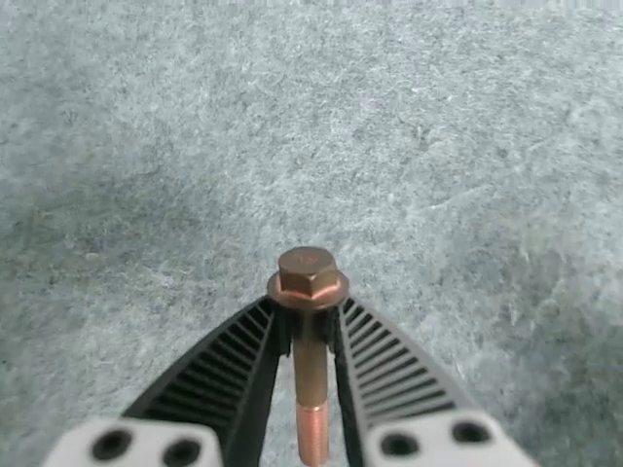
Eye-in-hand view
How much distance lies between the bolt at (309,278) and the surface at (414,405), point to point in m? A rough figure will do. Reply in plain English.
Straight-line distance, the bolt at (309,278) to the surface at (414,405): 0.04 meters.
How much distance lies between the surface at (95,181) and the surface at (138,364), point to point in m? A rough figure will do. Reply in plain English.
Straight-line distance, the surface at (95,181) to the surface at (138,364): 0.10 meters.
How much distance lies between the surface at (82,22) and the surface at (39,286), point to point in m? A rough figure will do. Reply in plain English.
Straight-line distance, the surface at (82,22) to the surface at (39,286): 0.15 meters.
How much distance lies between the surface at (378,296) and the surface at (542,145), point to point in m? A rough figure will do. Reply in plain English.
Straight-line distance, the surface at (378,296) to the surface at (542,145): 0.12 meters.
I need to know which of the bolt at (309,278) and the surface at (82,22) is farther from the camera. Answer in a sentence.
Of the bolt at (309,278) and the surface at (82,22), the more remote from the camera is the surface at (82,22).
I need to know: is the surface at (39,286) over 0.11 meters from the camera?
Yes
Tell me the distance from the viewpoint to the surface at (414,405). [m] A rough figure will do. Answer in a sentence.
The camera sees the surface at (414,405) at a depth of 0.08 meters.
